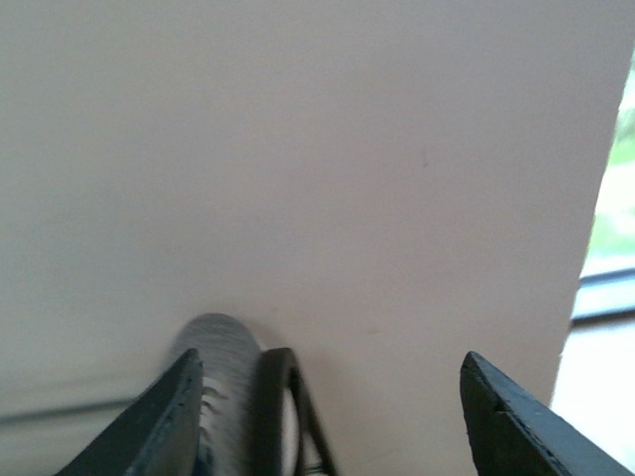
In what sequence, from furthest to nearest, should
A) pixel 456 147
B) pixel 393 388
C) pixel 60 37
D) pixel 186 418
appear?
pixel 393 388
pixel 456 147
pixel 60 37
pixel 186 418

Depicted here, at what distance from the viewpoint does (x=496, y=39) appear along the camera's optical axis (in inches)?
10.89

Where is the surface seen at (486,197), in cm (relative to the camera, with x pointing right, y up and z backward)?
(11.7, 2.8, -34.4)

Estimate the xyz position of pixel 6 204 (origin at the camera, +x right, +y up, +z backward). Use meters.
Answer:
(-0.208, 0.023, -0.313)

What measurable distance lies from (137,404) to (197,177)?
25.0cm

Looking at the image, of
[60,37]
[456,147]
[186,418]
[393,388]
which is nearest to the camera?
[186,418]

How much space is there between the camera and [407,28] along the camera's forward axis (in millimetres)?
269

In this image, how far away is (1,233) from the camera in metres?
0.33

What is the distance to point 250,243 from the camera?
1.146 feet

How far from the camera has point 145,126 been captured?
289 mm

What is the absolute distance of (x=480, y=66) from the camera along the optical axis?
0.29 m

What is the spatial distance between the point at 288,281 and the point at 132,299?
4.86 inches

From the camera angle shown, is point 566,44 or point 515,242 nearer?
point 566,44

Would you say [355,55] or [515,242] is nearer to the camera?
[355,55]

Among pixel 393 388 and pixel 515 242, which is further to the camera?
pixel 393 388

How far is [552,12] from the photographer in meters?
0.27

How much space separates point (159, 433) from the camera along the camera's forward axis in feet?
0.23

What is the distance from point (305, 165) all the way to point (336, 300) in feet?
0.42

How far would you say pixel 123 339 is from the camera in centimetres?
39.9

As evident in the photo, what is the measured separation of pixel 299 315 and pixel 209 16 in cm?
23.5

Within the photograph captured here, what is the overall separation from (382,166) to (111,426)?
27.1 cm

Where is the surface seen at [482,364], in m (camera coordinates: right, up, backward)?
(0.031, -0.024, -0.093)

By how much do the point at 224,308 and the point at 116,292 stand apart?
0.08 meters
